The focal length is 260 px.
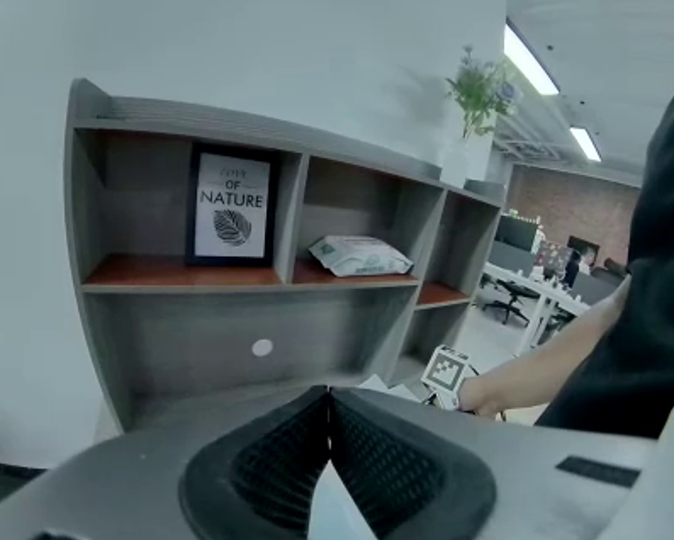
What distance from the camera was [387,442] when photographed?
7.4 cm

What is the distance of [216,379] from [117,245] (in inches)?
14.85

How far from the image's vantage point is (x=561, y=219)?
3802mm

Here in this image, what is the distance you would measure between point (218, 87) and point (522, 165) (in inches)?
231.67

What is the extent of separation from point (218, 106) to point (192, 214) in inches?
7.41

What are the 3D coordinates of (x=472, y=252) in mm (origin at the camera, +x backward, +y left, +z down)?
(-706, -399, -51)

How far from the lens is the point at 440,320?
80.7 centimetres

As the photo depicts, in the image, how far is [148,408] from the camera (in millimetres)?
454

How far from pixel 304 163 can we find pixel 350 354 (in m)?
0.571

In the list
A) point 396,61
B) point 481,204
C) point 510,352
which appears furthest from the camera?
point 510,352

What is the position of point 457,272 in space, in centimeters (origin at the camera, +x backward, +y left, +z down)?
(-75.2, -37.1, 0.9)

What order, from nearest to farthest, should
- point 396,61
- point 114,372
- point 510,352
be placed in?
point 114,372 → point 396,61 → point 510,352

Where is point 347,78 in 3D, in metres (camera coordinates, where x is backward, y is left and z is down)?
(-0.439, -0.022, -0.381)

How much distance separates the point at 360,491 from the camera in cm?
8.4

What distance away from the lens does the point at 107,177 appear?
318 millimetres

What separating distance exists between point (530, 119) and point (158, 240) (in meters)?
4.575

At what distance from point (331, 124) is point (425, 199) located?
0.836 feet

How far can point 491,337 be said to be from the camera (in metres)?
2.575

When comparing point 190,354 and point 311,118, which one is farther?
point 190,354

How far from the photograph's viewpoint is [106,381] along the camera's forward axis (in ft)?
1.034

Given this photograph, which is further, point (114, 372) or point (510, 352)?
point (510, 352)

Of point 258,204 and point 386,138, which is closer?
point 258,204

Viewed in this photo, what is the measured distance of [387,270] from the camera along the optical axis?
0.531m
